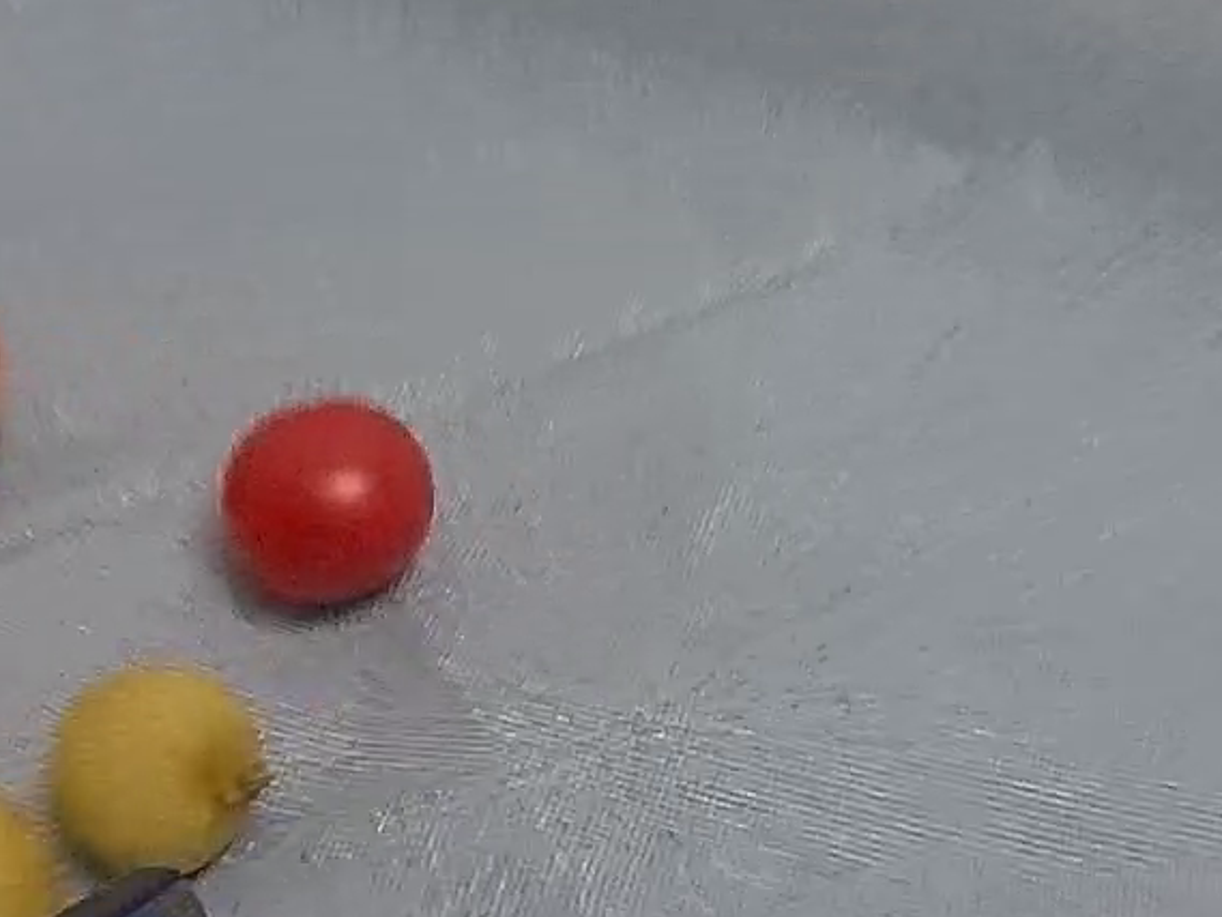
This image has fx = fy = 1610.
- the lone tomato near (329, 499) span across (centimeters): 3
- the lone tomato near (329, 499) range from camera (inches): 8
